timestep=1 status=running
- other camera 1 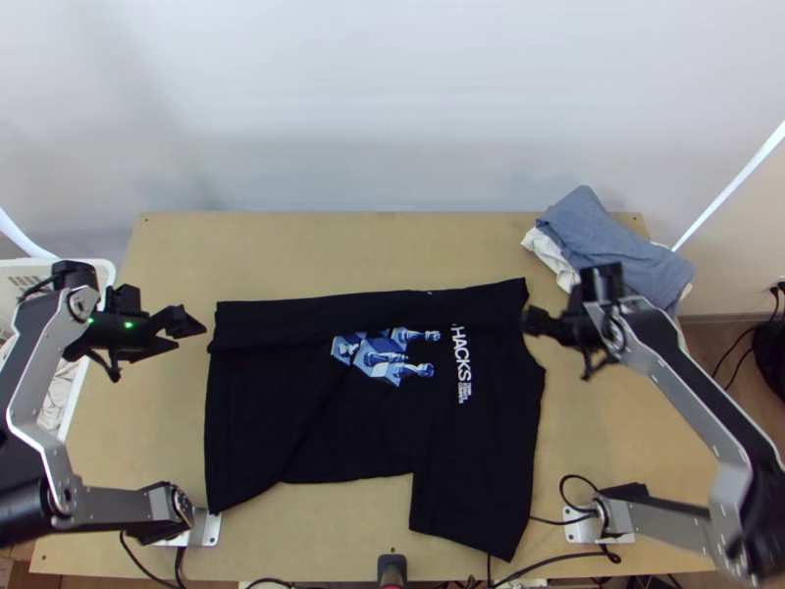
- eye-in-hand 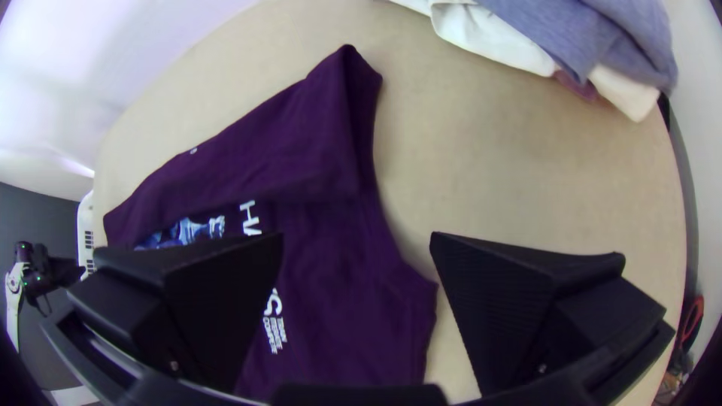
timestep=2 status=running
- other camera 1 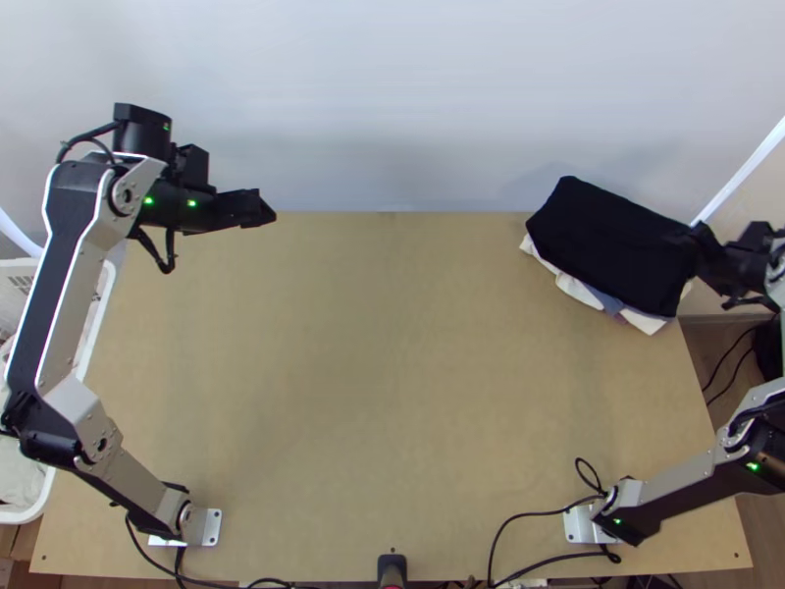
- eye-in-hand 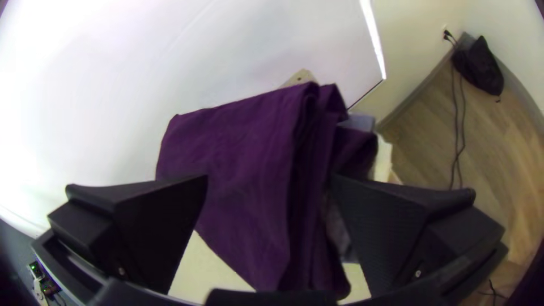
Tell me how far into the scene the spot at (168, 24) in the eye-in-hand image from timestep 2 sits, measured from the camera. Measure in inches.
11.3

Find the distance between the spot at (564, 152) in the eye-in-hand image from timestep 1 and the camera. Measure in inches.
6.6

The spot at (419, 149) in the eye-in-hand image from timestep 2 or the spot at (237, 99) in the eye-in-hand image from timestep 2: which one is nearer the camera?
spot at (237, 99) in the eye-in-hand image from timestep 2

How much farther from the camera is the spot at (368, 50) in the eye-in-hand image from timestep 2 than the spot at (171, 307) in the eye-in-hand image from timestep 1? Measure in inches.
18.9

